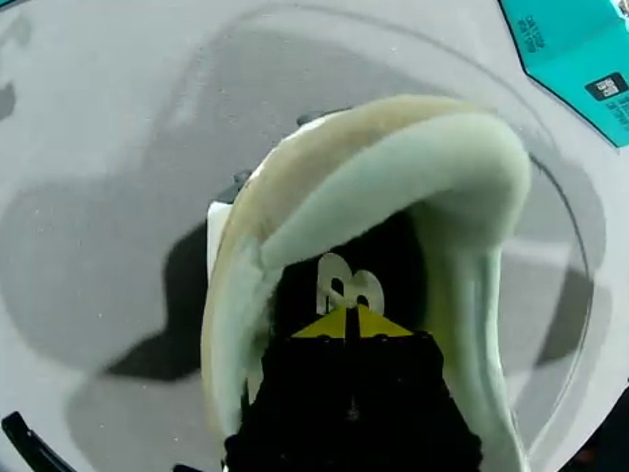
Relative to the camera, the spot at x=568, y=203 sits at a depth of 21.3 cm.
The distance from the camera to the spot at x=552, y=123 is 21.4 cm.
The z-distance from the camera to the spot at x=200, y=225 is 13.3 cm.
